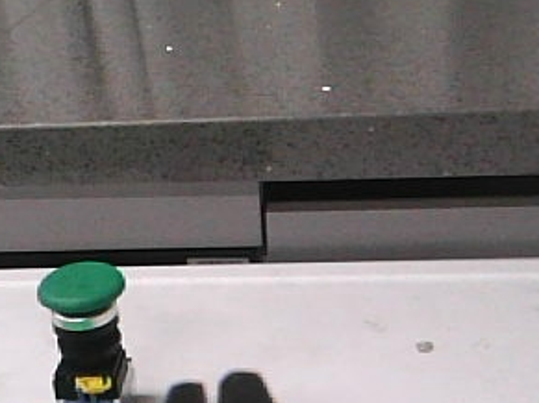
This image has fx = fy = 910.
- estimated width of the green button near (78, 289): 0.036 metres
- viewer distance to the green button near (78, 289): 0.394 metres
